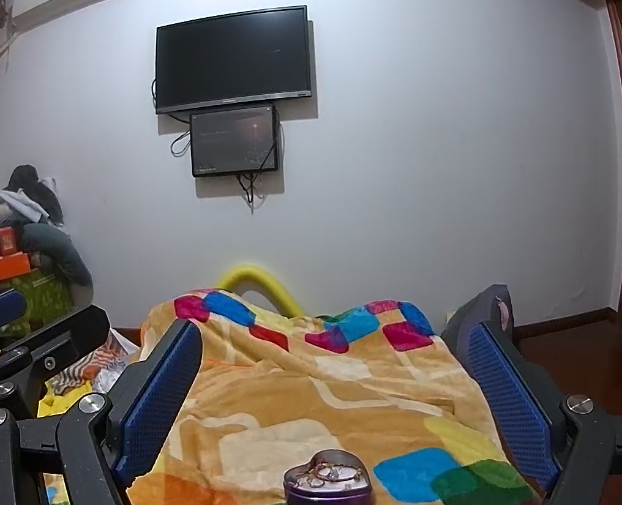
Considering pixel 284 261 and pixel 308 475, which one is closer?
pixel 308 475

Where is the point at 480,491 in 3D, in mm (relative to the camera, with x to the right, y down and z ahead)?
(197, 293, 355)

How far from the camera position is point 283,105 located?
161.3 cm

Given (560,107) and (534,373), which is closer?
(534,373)

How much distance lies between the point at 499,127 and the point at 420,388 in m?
1.405

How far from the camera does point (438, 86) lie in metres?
1.566

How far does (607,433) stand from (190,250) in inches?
72.03

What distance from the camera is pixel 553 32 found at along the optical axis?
145.9 cm

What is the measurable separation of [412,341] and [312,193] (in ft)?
3.128

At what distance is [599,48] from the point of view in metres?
1.452

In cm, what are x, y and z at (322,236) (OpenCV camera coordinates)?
(5.4, -7.3, 173.8)

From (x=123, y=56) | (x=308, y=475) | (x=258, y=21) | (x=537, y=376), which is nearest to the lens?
(x=537, y=376)

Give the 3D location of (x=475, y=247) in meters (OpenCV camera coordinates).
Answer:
(0.805, -0.016, 1.731)

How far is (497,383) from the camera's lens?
110 mm

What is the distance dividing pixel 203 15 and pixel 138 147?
721 millimetres

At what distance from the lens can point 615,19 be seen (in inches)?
50.14

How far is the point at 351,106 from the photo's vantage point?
1604 mm

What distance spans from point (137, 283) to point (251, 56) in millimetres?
1250

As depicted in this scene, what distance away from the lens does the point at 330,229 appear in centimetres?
173.0

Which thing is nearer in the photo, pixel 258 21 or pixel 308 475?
pixel 308 475

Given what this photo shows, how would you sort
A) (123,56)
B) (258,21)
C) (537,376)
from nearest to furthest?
1. (537,376)
2. (258,21)
3. (123,56)

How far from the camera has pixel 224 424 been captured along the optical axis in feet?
1.801

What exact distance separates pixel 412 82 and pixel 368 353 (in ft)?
4.115
